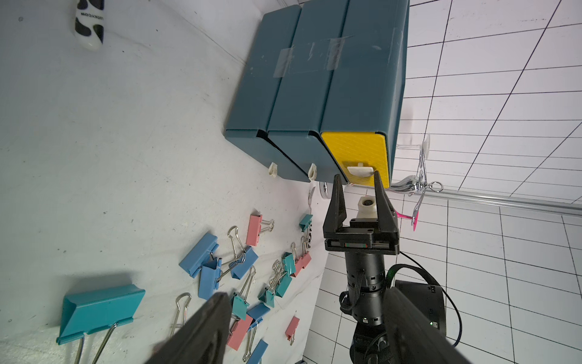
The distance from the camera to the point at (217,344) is 84 mm.
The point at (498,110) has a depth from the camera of 521 mm.
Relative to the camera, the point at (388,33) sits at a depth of 220 mm.
